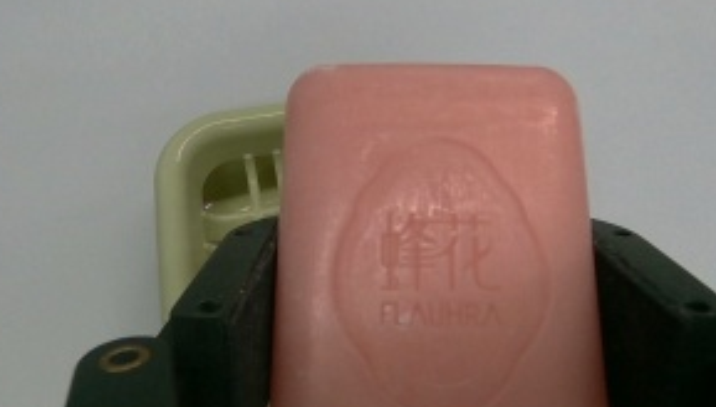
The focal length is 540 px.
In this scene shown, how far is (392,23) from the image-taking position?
212 mm

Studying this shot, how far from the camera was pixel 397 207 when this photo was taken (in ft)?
0.269

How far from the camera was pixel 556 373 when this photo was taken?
77mm

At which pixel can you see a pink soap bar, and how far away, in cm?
(439,289), 7.9 cm

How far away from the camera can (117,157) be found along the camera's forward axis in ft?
0.607

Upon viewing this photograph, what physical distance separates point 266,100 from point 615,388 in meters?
0.152

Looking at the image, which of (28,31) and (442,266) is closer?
(442,266)

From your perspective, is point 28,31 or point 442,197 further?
point 28,31

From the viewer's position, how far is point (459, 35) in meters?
0.211

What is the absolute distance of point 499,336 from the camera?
0.077m

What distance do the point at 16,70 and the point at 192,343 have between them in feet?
0.586

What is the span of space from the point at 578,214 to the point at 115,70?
0.578 ft

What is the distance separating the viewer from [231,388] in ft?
0.226

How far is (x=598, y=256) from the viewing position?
0.278ft

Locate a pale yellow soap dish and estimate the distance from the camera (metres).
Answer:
(201, 182), 0.158 metres

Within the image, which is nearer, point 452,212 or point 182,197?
point 452,212

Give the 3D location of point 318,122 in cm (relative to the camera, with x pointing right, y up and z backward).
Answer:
(-0.6, 1.3, -8.7)

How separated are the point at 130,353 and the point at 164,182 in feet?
0.285

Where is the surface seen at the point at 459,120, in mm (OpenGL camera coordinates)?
(16, 13, -86)
